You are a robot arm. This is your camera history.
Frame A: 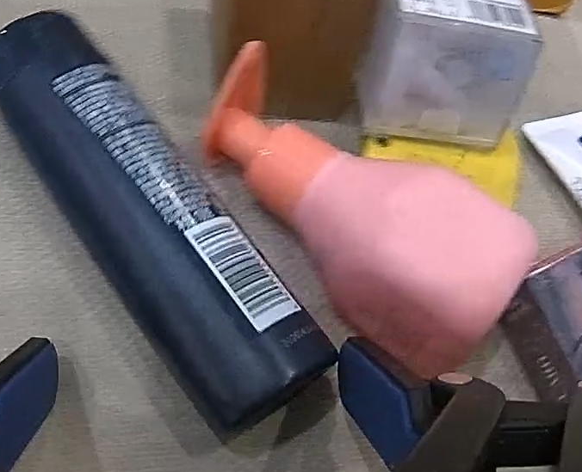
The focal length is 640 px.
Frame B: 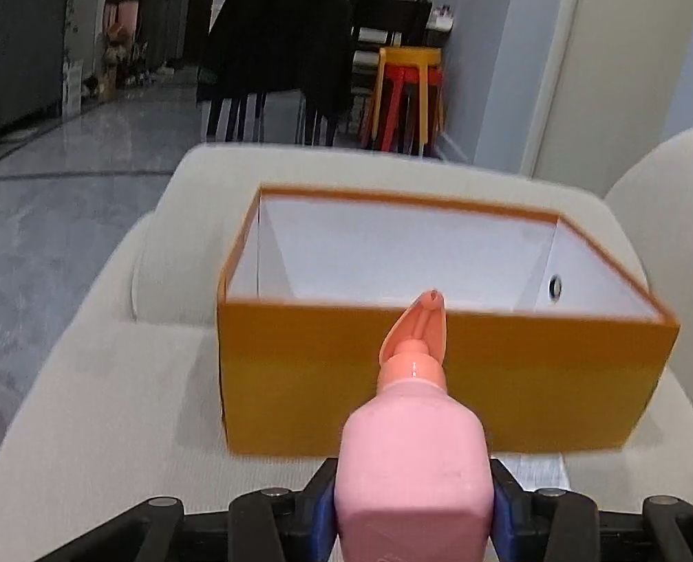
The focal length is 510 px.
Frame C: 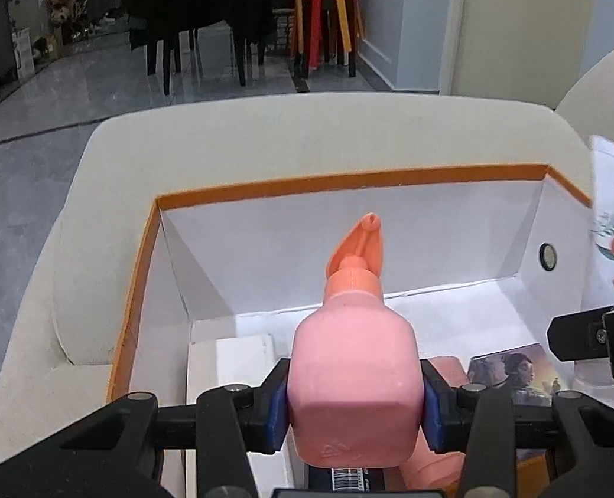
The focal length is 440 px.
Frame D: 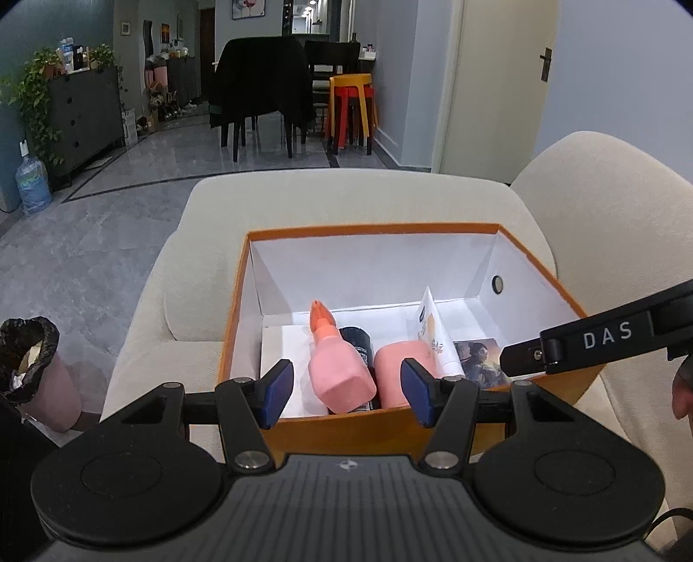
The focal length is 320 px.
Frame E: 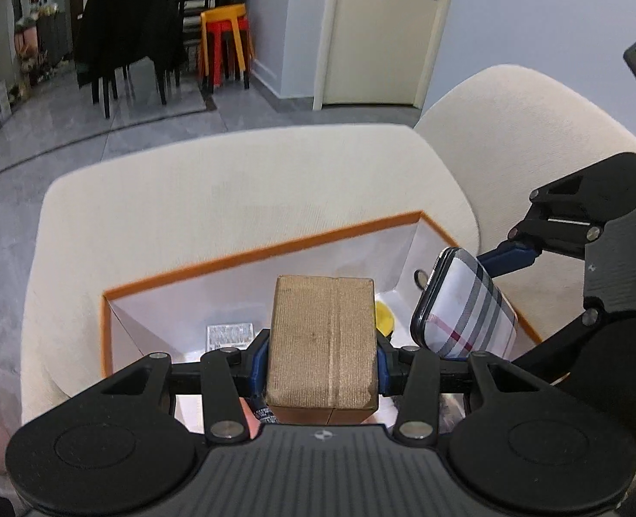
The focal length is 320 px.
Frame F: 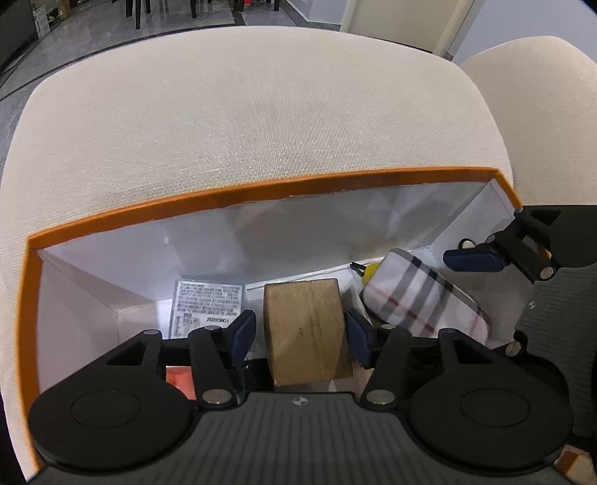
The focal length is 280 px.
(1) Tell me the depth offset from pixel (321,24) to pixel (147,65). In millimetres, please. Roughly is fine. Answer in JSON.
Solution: {"result_mm": -1066}
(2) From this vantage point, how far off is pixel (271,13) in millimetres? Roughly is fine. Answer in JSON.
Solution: {"result_mm": 1360}
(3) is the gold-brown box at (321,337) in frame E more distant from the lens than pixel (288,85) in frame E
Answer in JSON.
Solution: {"result": false}
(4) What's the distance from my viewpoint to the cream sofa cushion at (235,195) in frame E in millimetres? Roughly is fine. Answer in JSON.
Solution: {"result_mm": 356}
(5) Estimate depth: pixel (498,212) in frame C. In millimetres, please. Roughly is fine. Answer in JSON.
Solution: {"result_mm": 330}
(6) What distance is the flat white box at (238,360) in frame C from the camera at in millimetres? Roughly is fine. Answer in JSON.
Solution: {"result_mm": 269}
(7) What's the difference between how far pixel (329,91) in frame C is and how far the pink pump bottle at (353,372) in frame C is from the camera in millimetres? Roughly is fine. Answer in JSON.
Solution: {"result_mm": 1886}
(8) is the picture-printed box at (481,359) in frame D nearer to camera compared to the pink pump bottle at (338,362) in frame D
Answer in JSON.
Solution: {"result": false}
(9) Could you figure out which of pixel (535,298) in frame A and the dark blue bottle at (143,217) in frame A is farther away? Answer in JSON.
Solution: {"result": "pixel (535,298) in frame A"}
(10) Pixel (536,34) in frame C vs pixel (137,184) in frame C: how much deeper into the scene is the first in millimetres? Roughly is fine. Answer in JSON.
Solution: {"result_mm": 1273}
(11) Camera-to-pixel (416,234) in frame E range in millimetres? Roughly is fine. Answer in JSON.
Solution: {"result_mm": 312}
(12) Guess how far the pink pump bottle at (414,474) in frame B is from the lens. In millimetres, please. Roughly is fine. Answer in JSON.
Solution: {"result_mm": 111}
